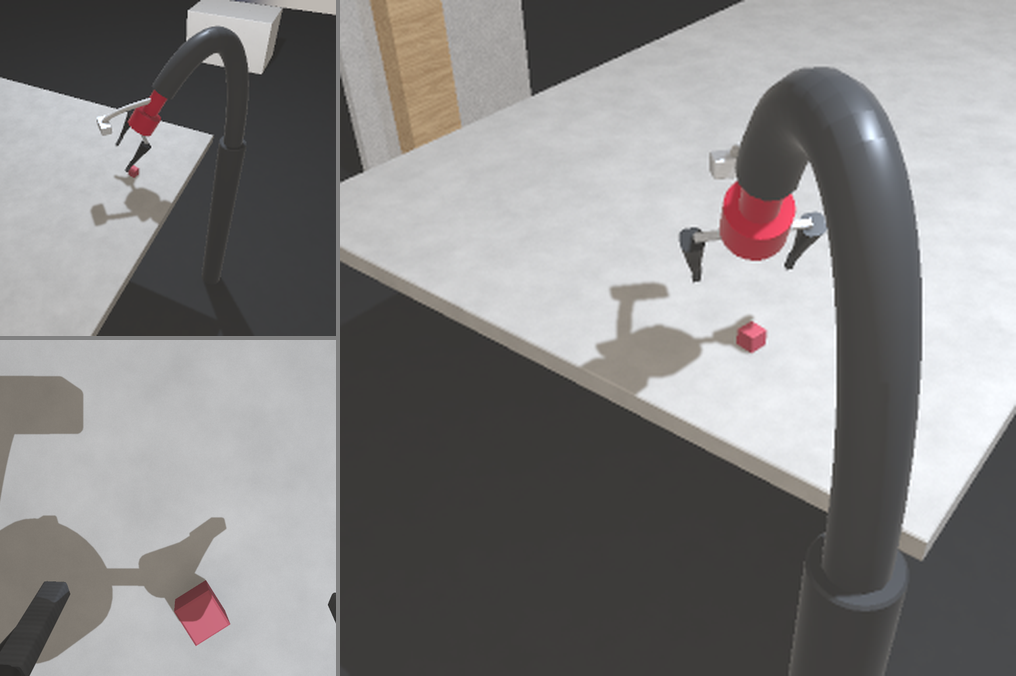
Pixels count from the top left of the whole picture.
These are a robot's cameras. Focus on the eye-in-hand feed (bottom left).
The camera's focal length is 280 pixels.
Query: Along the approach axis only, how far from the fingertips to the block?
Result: Still 3.3 cm.
